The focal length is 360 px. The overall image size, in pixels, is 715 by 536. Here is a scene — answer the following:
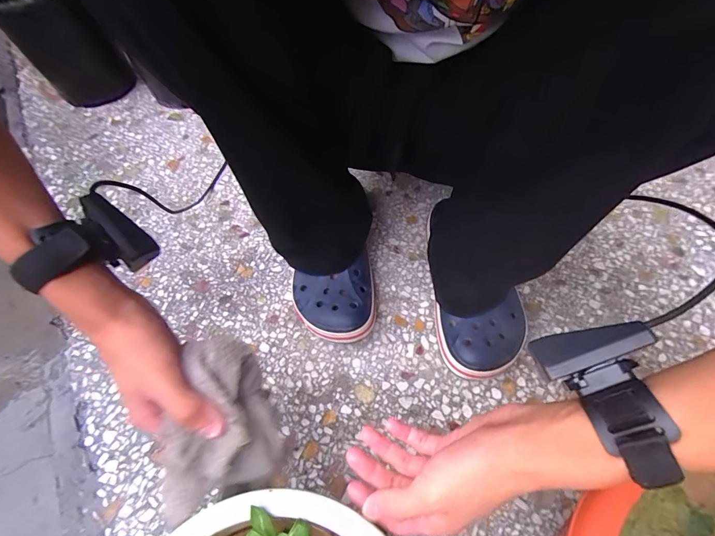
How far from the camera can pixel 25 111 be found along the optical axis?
0.752 meters

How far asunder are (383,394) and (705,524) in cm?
30.1

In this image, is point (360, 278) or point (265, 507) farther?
point (360, 278)

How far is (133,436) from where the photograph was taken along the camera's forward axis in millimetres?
441

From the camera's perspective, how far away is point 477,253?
41.6cm

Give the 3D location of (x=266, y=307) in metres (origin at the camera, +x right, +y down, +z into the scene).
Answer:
(-0.136, 0.059, 0.536)

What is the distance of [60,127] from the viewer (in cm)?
74.2

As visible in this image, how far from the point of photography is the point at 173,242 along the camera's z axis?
1.946ft

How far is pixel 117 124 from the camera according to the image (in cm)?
74.2

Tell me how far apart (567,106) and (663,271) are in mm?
386

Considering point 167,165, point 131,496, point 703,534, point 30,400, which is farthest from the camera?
point 167,165

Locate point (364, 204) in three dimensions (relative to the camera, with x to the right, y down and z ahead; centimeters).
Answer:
(0.9, -8.7, 49.5)

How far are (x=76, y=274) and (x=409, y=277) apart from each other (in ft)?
1.355

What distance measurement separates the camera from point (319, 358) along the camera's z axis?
1.624ft

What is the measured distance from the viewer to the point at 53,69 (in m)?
0.690

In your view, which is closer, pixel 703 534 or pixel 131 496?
pixel 703 534

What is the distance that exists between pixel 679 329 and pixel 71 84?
112.4cm

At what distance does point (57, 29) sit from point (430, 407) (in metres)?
0.894

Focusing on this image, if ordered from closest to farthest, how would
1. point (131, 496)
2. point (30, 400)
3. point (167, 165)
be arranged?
point (131, 496)
point (30, 400)
point (167, 165)

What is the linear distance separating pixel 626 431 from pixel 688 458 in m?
0.029

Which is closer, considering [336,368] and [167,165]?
[336,368]

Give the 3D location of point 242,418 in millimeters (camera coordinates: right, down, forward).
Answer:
(-92, 120, 286)

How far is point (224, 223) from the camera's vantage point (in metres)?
0.615
